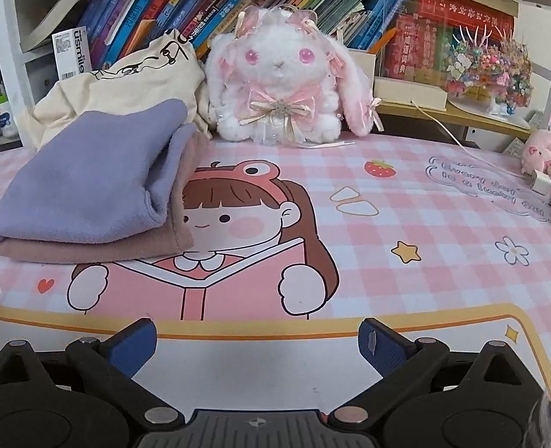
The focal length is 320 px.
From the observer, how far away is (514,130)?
44.1 centimetres

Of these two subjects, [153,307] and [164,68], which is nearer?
[153,307]

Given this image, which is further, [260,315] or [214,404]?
[260,315]

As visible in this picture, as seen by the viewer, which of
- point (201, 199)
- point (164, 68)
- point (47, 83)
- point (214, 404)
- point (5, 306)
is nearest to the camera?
point (214, 404)

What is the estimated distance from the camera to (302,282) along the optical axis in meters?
0.23

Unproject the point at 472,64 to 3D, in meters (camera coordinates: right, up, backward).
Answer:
(0.326, 0.265, -0.412)

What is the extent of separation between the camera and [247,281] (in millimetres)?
224

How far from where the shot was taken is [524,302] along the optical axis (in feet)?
0.68

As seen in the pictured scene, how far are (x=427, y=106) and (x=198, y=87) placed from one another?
0.34 meters

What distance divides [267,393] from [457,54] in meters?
0.54

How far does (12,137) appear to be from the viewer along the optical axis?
496mm

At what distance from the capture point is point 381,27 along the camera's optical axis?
424 mm

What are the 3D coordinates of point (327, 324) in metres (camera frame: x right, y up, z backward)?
(0.034, -0.064, -0.197)

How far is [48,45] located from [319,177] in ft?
1.82

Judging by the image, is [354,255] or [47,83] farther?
[47,83]

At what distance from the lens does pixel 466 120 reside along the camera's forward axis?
44.4cm

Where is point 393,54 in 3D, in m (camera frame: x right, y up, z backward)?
(0.192, 0.271, -0.442)

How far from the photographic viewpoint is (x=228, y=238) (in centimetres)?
26.0

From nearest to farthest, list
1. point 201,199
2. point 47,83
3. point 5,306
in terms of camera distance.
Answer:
point 5,306, point 201,199, point 47,83

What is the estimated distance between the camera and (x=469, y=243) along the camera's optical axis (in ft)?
0.86

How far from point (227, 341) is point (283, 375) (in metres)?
0.04

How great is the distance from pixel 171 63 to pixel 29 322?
1.315ft

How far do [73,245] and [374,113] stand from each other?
383 mm
